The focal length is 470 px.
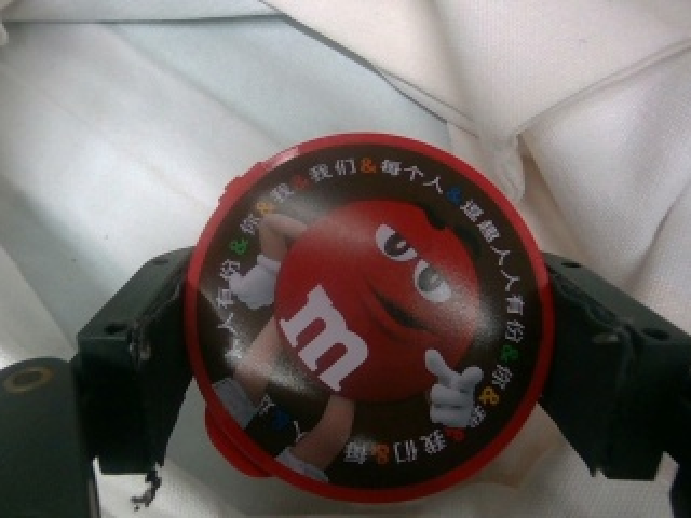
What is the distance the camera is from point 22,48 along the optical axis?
16.5cm

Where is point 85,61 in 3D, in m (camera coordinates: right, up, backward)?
(-0.097, 0.074, -0.167)

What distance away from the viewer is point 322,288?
0.270ft

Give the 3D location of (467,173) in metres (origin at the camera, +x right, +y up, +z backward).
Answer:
(0.022, 0.015, -0.086)

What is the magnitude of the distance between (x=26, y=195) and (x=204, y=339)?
4.65 inches

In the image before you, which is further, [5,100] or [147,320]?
[5,100]

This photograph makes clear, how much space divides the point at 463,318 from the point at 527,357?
0.01 meters

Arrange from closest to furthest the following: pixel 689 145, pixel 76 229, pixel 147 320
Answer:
pixel 147 320
pixel 689 145
pixel 76 229

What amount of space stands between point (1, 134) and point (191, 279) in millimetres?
130

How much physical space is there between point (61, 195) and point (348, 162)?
121 mm

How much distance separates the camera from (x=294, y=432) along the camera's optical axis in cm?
7.9

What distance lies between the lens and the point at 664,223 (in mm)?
115

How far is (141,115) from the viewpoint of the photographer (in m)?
0.16

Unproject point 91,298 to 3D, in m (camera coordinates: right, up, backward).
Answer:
(-0.083, -0.013, -0.148)

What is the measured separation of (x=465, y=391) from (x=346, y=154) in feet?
0.15

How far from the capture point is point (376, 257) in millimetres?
83

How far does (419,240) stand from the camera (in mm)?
84

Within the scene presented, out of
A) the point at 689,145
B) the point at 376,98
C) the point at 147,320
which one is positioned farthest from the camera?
the point at 376,98

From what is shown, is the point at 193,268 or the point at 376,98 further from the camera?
the point at 376,98

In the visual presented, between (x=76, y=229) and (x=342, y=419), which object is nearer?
(x=342, y=419)

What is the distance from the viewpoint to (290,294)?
82 millimetres

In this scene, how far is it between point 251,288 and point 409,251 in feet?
0.09

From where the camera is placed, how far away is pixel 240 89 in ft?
0.56
